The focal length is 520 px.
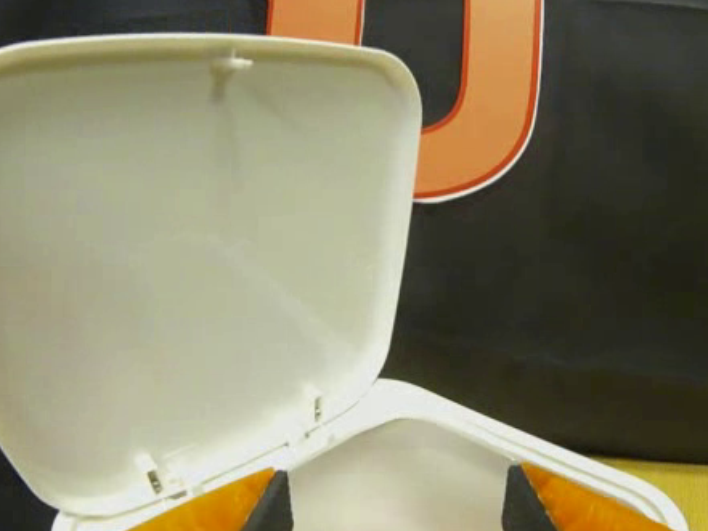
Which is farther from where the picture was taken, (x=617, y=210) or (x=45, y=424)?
(x=617, y=210)

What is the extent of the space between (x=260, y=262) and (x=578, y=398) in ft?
1.360

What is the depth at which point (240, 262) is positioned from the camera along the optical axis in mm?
178

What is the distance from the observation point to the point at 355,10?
1.405 feet

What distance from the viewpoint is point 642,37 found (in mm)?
329

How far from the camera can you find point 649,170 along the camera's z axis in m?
0.359

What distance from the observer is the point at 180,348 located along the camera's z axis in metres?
0.174

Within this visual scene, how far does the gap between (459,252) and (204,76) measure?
355 millimetres

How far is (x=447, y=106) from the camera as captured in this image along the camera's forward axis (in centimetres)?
42.1

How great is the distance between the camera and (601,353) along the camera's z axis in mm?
433

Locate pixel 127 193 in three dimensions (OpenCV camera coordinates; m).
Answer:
(-0.066, -0.023, 0.136)

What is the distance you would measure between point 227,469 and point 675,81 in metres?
0.432

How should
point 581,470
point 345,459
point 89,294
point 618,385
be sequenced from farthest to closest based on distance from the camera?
point 618,385
point 345,459
point 581,470
point 89,294

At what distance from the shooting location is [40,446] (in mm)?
143

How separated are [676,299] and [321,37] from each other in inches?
16.87

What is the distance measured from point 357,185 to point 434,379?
14.54 inches

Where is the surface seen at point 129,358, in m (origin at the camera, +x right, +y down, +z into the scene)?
(-0.077, 0.035, 0.159)

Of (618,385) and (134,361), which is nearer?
(134,361)

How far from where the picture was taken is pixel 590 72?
1.178 feet

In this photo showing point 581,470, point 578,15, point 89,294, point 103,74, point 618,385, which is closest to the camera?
point 103,74

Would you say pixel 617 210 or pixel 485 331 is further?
pixel 485 331

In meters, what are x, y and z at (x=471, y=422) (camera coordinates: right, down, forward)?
(0.058, 0.091, 0.245)

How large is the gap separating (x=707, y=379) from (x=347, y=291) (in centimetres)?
39.5
